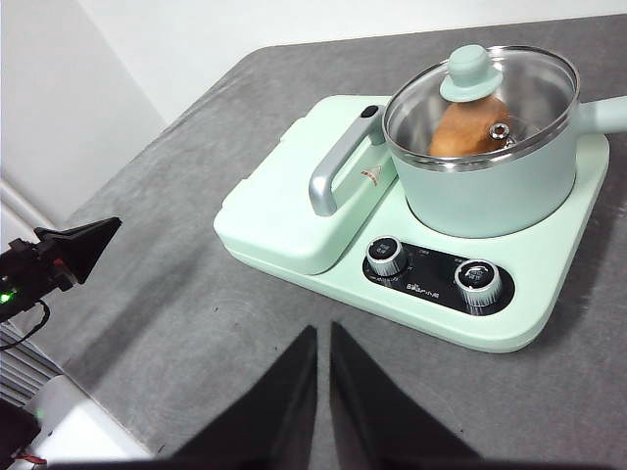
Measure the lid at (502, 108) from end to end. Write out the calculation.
Physical size ≈ 15.1 cm
Opposite edges: (387, 108), (572, 108)
Apparent size = 572 - 387 = 185 px
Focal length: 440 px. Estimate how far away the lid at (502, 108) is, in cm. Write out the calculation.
Depth = focal length * physical size / apparent size = 440 * 15.1 / 185 = 35.9 cm
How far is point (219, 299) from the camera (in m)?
0.544
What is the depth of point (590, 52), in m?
0.590
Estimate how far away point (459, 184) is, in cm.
34.9
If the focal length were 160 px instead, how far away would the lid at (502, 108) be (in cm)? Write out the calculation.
Depth = focal length * physical size / apparent size = 160 * 15.1 / 185 = 13.1 cm
